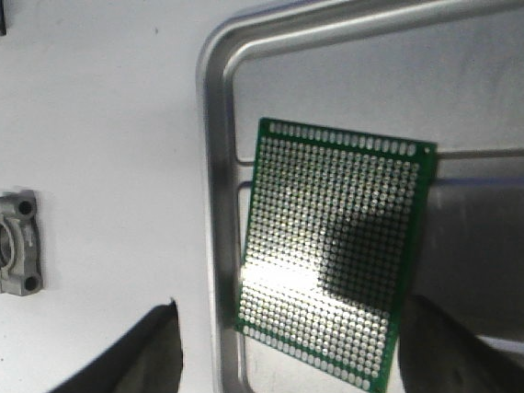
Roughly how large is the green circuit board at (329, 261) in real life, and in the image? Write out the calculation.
Actual size: about 8.0 cm
Edge pixels: (314, 366), (349, 131)
Apparent size = sqrt((349 - 314)^2 + (366 - 131)^2) = 238 px
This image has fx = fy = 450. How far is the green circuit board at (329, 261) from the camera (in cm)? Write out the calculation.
Distance = focal length * actual size / apparent size = 450 * 8.0 / 238 = 15.1 cm
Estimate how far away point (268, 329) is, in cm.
16.4
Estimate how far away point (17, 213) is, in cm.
23.6
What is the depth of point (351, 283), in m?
0.14
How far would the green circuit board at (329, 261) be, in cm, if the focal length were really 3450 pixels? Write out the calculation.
Distance = focal length * actual size / apparent size = 3450 * 8.0 / 238 = 116.0 cm
